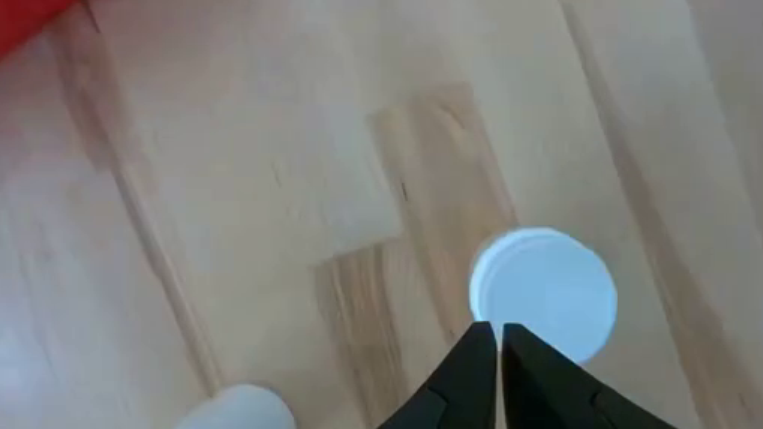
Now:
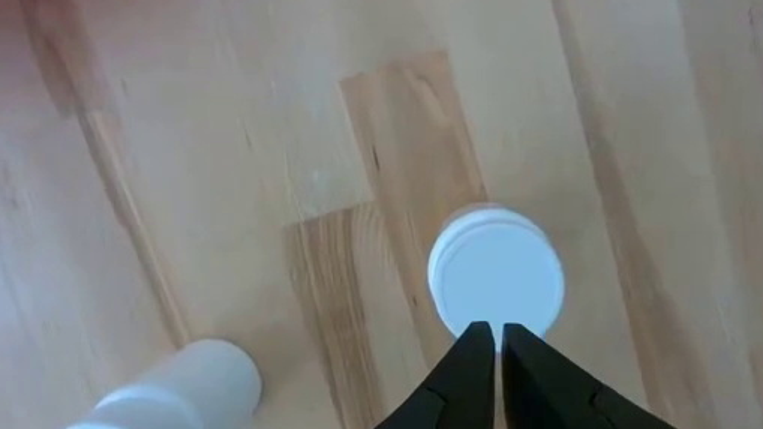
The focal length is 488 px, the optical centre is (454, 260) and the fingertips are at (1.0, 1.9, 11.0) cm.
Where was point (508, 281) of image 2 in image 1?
[559, 296]
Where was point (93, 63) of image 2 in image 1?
[126, 118]
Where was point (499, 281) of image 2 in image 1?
[550, 297]
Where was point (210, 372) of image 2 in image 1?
[242, 416]
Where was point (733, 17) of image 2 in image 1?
[749, 27]
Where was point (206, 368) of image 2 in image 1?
[238, 412]
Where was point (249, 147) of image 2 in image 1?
[279, 188]
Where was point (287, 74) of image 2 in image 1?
[313, 113]
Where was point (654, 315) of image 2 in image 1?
[700, 333]
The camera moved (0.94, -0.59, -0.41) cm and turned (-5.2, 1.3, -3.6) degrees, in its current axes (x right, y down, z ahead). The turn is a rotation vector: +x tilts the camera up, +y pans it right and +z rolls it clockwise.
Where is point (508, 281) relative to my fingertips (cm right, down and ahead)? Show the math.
Same point in image 1: (559, 296)
Lens distortion: small
Without the rotation = (559, 296) rotated by (5.2, -1.3, 3.6) degrees = (546, 258)
Disparity in x = 546 - 508 = 38 px
Pixels from centre = 546 - 454 = 92 px
Depth = (focal length × move right - pixels from centre × move ahead) / disparity = (488 × 0.94 - 92 × (-0.41)) / 38 = (458.72 - (-37.72)) / 38 = 496.44 / 38 = 13.1 cm
Right of the camera = (x - centre x) × depth / focal length = (508 - 454) × 13.1 / 488 = 1.4 cm
Down from the camera = (y - centre y) × depth / focal length = (281 - 260) × 13.1 / 488 = 0.6 cm
Offset = (right, down, depth) - fingertips = (1.4, 0.6, 13.1) - (1.0, 1.9, 11.0) = (0.4, -1.3, 2.1) cm
Between the fingers? no
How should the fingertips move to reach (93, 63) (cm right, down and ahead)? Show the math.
Same point in image 1: (126, 118)
Lens distortion: small
Without the rotation = (126, 118) rotated by (5.2, -1.3, 3.6) degrees = (110, 44)
Disparity in y = 44 - 63 = -19 px
Pixels from centre = 44 - 260 = -216 px
Depth = (focal length × move down - pixels from centre × move ahead) / disparity = (488 × (-0.59) - (-216) × (-0.41)) / (-19) = (-287.92 - 88.56) / (-19) = -376.48 / (-19) = 19.8 cm
Right of the camera ≈ -14.8 cm
Down from the camera ≈ -8.1 cm
Offset = (right, down, depth) - fingertips = (-14.8, -8.1, 19.8) - (1.0, 1.9, 11.0) = (-15.8, -10.0, 8.8) cm
Between the fingers? no
